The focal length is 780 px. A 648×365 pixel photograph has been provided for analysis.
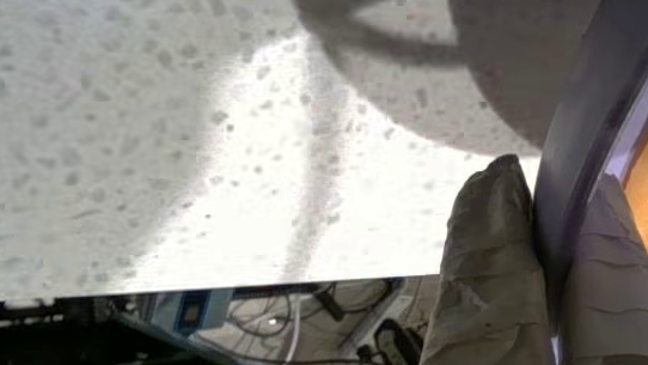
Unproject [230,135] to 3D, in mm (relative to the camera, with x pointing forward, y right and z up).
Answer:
(170, -19, 10)

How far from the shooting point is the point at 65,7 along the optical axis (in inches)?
5.53

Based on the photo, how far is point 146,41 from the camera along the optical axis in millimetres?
150

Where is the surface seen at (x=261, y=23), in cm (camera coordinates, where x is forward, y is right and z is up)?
(15.7, -1.1, 3.0)

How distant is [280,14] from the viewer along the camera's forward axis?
0.16 metres

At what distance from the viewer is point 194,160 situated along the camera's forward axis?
17.1cm

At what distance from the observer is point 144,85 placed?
155mm

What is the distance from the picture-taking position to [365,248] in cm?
21.0

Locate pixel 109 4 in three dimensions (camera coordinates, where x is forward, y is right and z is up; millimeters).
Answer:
(143, -35, 30)

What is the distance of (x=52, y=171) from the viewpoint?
0.522ft

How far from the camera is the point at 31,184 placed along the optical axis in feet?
0.52

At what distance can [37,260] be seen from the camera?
0.17m
